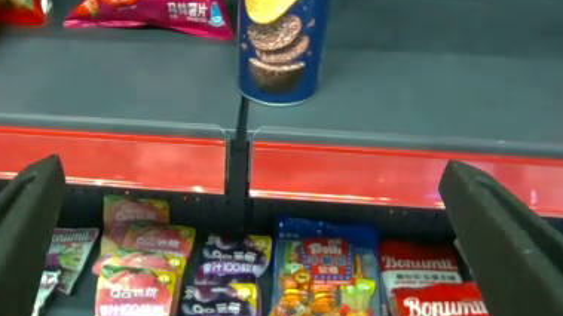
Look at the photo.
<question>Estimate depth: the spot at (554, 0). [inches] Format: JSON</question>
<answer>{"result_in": 23.4}</answer>
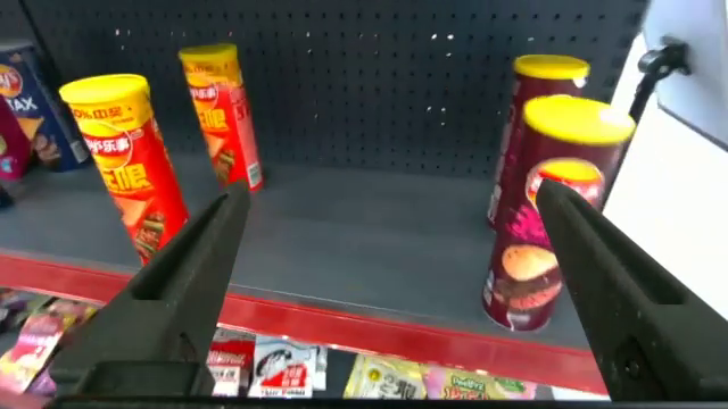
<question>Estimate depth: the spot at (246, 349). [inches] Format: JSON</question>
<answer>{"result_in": 30.6}</answer>
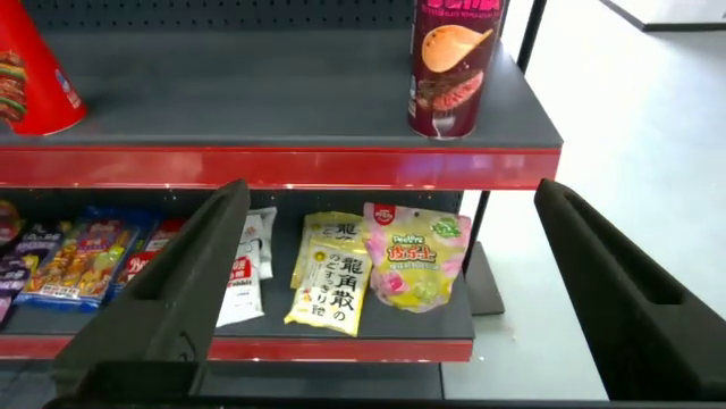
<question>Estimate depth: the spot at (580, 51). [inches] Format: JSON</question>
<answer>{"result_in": 104.6}</answer>
